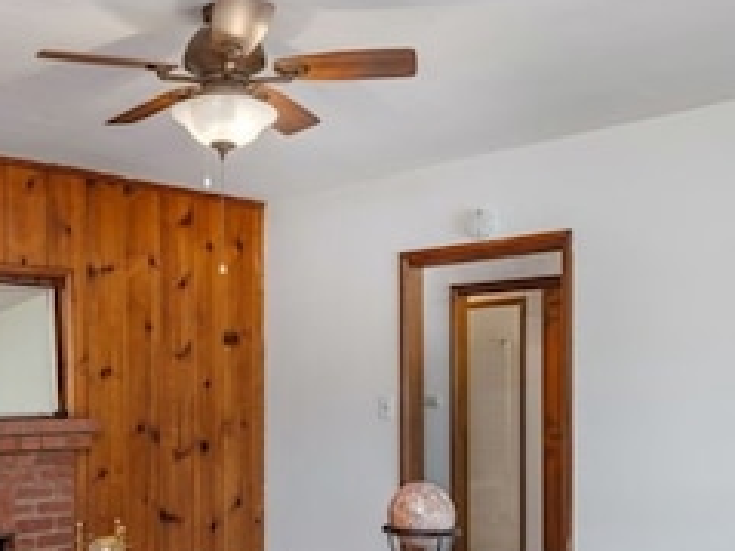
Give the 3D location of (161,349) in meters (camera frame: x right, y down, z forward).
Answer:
(-1.09, 0.38, 4.54)

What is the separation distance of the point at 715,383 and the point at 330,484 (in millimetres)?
1965

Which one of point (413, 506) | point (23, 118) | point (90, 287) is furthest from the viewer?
point (90, 287)

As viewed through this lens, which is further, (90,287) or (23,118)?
(90,287)

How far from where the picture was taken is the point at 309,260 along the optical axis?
4991 millimetres

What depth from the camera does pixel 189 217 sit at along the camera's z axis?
4813mm

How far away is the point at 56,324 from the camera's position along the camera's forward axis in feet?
13.3

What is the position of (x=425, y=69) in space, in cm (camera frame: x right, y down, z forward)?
(16, -67, 319)

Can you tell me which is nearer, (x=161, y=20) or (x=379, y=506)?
(x=161, y=20)

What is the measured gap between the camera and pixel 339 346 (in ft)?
15.8

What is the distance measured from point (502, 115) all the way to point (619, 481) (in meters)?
1.55

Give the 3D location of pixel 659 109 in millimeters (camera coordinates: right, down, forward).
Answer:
(1066, -606, 3804)

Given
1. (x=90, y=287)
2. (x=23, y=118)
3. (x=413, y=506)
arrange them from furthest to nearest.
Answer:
(x=90, y=287) > (x=23, y=118) > (x=413, y=506)

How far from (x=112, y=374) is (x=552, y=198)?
2.18 metres

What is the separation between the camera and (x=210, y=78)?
8.18 feet

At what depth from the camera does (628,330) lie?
3.89 meters

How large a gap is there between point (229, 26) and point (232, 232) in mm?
2714

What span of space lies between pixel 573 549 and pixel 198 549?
6.30 feet

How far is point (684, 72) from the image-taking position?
340 cm

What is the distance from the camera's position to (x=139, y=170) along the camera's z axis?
170 inches

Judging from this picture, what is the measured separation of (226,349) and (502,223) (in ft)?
5.40

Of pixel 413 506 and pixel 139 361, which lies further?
pixel 139 361

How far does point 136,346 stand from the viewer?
4.42 meters
